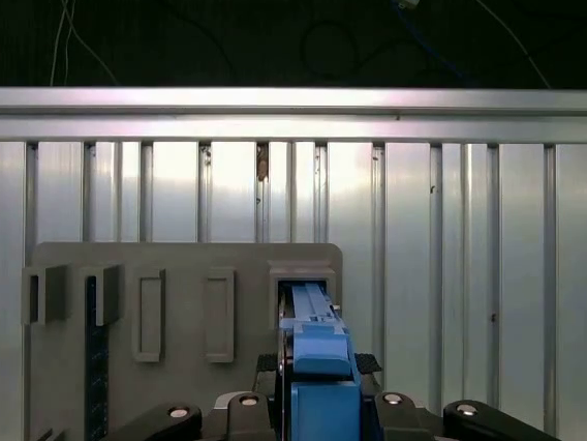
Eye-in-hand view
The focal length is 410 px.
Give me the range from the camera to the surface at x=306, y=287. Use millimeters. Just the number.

229

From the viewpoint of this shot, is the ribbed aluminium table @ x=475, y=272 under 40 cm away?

yes

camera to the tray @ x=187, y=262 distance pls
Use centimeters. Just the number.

27.1

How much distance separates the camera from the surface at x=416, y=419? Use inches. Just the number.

4.1

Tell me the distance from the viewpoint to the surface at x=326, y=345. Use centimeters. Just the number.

13.2

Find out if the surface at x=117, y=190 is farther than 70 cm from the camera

no

